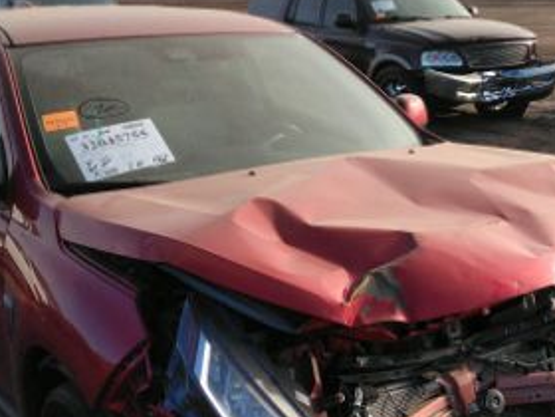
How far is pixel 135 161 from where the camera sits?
11.2 feet

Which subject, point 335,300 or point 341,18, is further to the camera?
point 341,18

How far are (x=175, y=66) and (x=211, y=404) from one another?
6.16ft

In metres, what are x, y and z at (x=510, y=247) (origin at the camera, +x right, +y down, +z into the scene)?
(0.71, 0.12, 2.73)

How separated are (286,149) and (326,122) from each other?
13.3 inches

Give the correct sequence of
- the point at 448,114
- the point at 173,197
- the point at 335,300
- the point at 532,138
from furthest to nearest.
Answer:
1. the point at 448,114
2. the point at 532,138
3. the point at 173,197
4. the point at 335,300

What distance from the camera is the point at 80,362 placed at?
276cm

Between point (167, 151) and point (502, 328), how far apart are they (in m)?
1.40

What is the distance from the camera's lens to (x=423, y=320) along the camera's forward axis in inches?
101

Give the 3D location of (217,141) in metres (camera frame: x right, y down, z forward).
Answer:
(-0.23, -0.26, 3.62)

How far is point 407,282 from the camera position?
254 centimetres

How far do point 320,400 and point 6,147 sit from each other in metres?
1.58

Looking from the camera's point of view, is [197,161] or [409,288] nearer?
[409,288]

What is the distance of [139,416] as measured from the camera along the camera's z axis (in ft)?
8.52

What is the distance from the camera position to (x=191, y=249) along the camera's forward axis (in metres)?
2.53

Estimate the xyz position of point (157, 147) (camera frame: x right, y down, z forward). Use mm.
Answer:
(-446, -225, 3484)

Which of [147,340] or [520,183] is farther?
[520,183]

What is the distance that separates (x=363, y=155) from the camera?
11.6ft

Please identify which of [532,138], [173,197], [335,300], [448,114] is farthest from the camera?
[448,114]

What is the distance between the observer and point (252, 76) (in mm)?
4000

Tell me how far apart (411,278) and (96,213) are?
1.04 m

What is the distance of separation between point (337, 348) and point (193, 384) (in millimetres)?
500

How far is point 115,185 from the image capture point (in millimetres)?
3283
